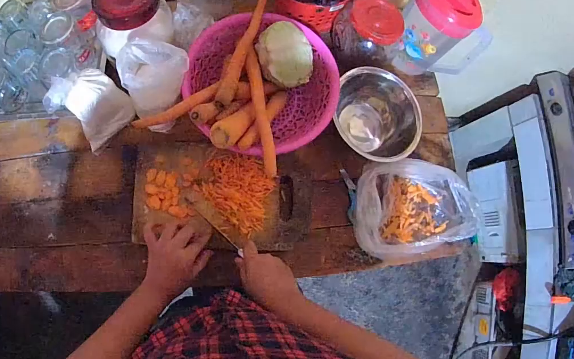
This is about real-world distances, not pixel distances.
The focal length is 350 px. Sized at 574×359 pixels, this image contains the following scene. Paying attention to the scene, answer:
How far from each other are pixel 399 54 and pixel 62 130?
2.243 ft

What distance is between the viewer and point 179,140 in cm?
58.7

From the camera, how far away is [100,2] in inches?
16.72

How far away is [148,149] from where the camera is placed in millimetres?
580

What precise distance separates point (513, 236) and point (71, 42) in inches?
69.06

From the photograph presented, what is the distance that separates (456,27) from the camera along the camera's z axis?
0.53 meters

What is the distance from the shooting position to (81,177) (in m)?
0.55

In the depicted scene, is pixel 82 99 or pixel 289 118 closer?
pixel 82 99

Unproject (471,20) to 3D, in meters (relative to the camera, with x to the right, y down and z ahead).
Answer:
(0.342, -0.287, 0.526)

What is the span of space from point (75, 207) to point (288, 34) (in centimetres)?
47.3

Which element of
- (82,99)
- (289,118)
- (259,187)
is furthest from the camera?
(289,118)

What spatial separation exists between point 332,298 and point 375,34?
43.95 inches

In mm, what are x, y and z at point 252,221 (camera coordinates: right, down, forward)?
(-57, 69, 575)

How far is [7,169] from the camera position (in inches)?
20.85

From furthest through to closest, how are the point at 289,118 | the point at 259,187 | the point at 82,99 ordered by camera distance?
the point at 289,118 > the point at 259,187 > the point at 82,99

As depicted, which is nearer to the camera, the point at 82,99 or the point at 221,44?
the point at 82,99

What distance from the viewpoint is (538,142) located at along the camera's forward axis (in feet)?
3.60

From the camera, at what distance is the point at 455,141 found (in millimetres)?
1669

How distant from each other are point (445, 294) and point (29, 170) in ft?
5.83

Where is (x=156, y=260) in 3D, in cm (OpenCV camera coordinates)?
(-19.0, 11.8, 47.9)

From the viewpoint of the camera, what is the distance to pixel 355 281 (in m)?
1.46

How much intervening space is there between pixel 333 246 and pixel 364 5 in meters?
0.44

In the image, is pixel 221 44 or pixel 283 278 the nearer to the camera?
pixel 283 278
